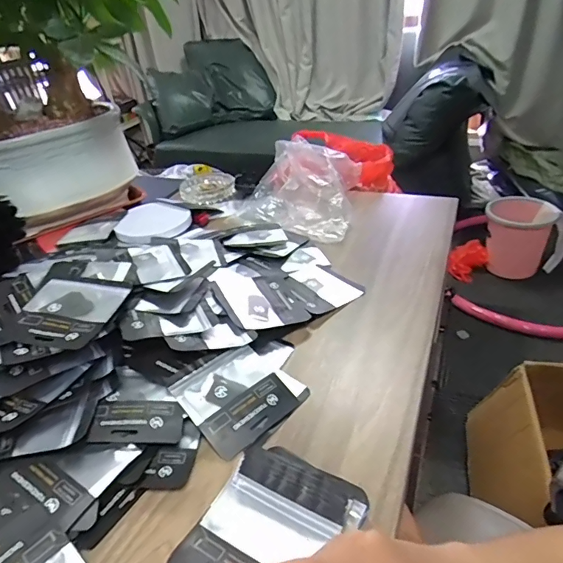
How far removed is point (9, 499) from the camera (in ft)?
1.27

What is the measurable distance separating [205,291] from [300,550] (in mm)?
329

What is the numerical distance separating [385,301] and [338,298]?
0.07 m

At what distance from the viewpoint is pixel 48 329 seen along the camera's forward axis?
47.3 cm

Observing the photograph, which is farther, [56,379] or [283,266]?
[283,266]

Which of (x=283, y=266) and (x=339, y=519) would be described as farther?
(x=283, y=266)

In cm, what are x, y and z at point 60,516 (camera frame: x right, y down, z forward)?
(-18.4, 19.5, 37.7)

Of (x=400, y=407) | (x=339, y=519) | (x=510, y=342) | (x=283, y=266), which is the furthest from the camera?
(x=510, y=342)

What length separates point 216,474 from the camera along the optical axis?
0.42m

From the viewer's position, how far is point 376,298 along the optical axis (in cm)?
64.6

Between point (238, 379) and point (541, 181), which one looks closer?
point (238, 379)

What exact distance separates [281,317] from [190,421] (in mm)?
179

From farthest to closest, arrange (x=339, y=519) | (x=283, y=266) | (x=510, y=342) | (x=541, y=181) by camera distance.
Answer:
(x=541, y=181), (x=510, y=342), (x=283, y=266), (x=339, y=519)

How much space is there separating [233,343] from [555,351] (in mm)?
1396

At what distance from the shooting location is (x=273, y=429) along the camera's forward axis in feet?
1.53

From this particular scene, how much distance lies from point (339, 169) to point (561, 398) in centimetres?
87.7

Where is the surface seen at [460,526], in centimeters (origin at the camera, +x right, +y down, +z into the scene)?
(26.9, 36.7, 68.0)

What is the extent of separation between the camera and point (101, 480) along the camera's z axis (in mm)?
411

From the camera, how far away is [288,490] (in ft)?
1.28

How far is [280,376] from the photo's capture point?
1.711 ft

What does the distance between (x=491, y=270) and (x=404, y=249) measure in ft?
4.59

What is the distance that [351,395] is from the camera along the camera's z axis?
502mm

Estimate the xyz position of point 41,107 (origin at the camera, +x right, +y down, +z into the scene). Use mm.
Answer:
(-461, -335, 873)
